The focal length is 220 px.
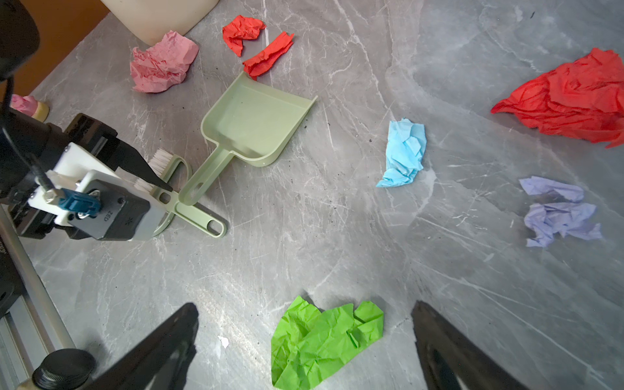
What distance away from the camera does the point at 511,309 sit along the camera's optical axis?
0.180 metres

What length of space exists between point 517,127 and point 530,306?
16.0 centimetres

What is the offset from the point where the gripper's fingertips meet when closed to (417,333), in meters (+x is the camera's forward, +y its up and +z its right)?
(-0.003, -0.006, 0.048)

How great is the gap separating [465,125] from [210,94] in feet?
1.128

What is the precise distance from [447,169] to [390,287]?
4.99 inches

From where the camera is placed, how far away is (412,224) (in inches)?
8.53

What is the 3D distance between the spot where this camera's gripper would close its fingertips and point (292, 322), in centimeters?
13.2

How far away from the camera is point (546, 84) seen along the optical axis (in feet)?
0.668

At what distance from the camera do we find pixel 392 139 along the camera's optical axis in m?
0.235

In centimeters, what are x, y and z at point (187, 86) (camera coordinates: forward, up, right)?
(35.6, 15.6, -19.1)

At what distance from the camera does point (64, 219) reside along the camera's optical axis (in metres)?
0.143

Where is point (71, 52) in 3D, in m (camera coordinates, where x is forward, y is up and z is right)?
(0.475, 0.278, -0.509)

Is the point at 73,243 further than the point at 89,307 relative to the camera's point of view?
Yes

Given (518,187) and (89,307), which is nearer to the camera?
(518,187)

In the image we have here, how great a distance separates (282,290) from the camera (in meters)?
0.223

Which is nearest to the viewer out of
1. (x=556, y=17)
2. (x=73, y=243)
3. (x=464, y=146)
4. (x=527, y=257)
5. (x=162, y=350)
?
(x=162, y=350)

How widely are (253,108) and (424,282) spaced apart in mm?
281

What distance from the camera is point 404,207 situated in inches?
8.80

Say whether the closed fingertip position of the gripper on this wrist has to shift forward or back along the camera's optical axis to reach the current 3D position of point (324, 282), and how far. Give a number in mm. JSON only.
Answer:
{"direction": "forward", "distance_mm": 122}

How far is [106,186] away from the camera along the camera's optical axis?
0.486ft

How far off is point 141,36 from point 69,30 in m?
0.258

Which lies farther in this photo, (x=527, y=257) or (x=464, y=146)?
(x=464, y=146)

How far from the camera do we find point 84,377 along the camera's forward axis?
225 millimetres

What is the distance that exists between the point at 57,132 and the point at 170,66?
21.5cm

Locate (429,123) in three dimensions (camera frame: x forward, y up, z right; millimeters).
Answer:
(247, 69, 141)

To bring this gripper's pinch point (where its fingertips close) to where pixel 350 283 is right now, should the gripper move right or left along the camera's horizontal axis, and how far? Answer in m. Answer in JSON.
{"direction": "right", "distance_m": 0.045}

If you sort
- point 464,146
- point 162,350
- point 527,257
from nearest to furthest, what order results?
point 162,350, point 527,257, point 464,146
